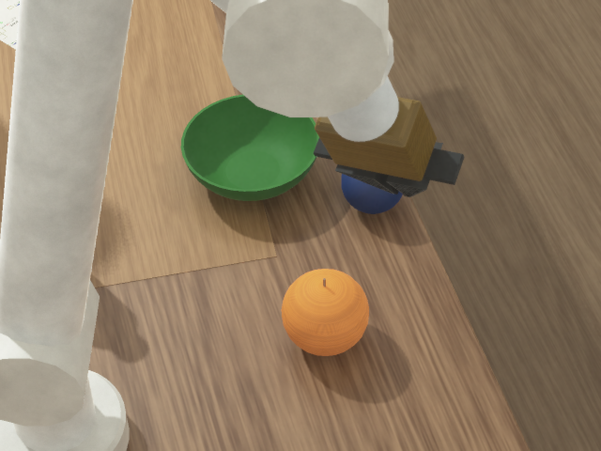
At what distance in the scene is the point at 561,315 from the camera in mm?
2575

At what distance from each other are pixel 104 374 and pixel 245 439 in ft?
0.516

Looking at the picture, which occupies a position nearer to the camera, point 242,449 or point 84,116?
point 84,116

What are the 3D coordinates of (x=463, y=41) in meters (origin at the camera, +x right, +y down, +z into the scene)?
(0.336, -0.378, 3.068)

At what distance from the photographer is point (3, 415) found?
1257 millimetres

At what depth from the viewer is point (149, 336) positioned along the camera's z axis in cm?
145.5

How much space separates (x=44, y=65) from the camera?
989mm

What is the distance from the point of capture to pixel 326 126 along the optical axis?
3.344ft

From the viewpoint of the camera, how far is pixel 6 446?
1.331 m

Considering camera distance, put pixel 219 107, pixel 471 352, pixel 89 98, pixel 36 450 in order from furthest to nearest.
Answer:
1. pixel 219 107
2. pixel 471 352
3. pixel 36 450
4. pixel 89 98

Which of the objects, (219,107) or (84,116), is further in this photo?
(219,107)

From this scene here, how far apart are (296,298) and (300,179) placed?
0.188m

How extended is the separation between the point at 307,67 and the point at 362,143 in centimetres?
16.2

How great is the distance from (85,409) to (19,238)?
24.5cm

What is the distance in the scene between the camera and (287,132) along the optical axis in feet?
5.300

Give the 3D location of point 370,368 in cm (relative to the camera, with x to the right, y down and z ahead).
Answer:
(6.7, 13.7, 142.1)

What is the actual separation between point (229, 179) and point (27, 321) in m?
0.444

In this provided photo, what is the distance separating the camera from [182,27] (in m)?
1.768

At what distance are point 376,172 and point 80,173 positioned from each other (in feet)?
0.696

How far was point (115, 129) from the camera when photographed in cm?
165.3

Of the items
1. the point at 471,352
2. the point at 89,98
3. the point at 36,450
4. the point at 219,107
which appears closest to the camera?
the point at 89,98

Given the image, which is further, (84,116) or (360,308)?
(360,308)

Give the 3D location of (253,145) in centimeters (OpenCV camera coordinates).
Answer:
(-5.2, -8.7, 162.3)
